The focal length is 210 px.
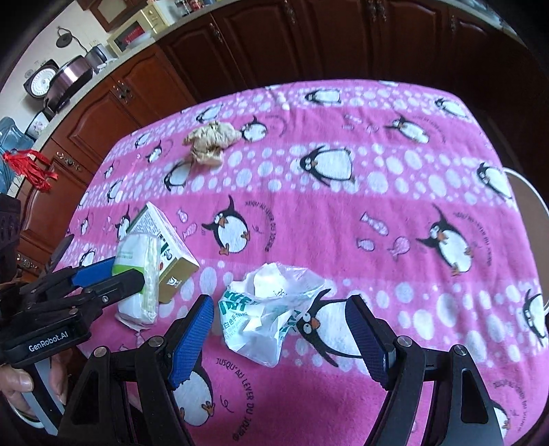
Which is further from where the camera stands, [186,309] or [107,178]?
[107,178]

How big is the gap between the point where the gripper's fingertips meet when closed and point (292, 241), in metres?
0.056

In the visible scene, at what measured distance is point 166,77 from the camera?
832 millimetres

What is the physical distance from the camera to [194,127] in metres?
0.292

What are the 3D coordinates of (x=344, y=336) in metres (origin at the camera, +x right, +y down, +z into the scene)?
(0.044, 0.060, 0.124)

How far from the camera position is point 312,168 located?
7.49 inches

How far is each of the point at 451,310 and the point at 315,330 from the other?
102mm

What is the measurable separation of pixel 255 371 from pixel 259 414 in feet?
0.096

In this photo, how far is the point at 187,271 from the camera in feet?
0.571

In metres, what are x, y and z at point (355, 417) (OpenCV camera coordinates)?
(0.043, 0.095, 0.080)

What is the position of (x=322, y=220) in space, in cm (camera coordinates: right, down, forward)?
(3.7, -1.9, 16.8)

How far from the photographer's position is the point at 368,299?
0.435 feet

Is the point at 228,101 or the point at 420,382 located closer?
the point at 420,382

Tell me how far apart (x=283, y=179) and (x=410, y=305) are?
15.3 cm

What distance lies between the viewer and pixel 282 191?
0.190 metres

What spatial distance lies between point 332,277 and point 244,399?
101 mm

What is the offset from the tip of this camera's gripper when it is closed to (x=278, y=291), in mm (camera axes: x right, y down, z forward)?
(0, -6, 4)

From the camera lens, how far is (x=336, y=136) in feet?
0.653

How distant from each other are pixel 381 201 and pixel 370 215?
0.017 m

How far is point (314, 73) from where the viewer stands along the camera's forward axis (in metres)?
0.885

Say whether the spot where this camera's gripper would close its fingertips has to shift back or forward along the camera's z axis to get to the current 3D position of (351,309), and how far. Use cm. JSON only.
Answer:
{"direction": "back", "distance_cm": 2.6}

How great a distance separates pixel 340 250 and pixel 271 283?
0.191ft

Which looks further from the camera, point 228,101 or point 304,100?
point 228,101

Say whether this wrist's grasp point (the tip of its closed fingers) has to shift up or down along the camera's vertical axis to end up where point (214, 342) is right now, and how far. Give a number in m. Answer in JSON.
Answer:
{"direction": "down", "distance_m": 0.034}

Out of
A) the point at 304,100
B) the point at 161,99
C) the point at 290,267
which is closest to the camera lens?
the point at 290,267

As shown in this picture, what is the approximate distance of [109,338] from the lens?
142 millimetres

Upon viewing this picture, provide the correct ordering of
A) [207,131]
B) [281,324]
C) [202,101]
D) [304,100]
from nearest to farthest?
[281,324], [207,131], [304,100], [202,101]
